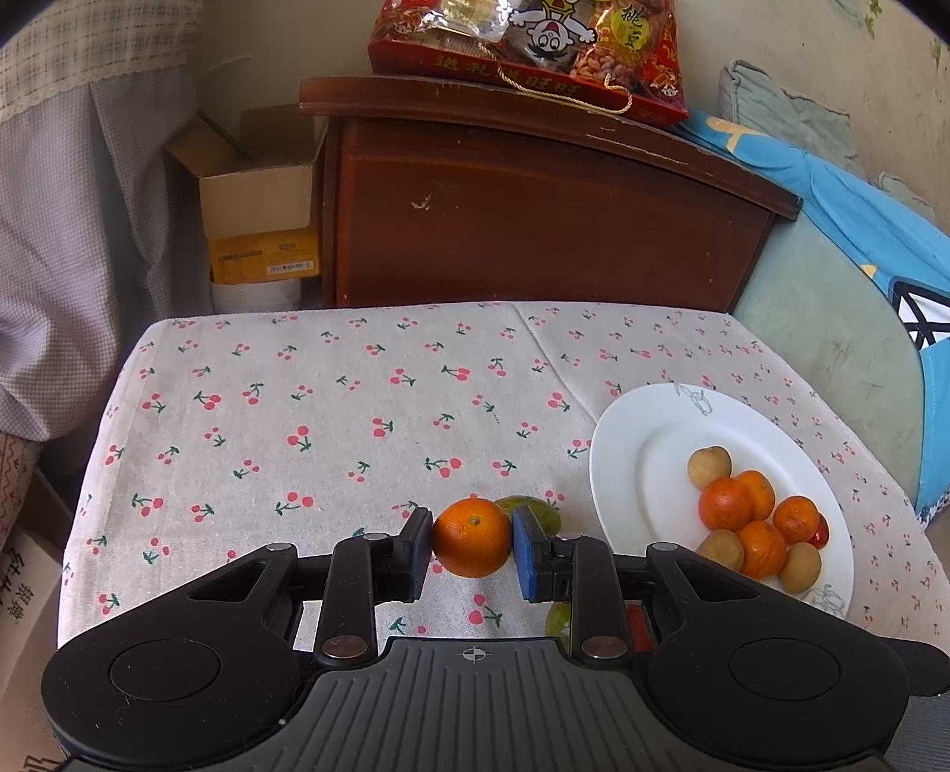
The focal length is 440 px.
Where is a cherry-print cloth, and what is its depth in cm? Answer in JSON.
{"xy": [308, 430], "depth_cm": 22.8}
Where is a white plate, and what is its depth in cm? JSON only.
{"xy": [651, 430], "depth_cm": 26.5}
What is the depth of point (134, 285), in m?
0.32
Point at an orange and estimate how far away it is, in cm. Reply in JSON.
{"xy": [473, 532], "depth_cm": 13.6}
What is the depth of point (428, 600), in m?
0.17
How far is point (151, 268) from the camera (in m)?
0.33
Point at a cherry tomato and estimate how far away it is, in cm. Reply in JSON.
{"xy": [823, 529], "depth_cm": 21.0}
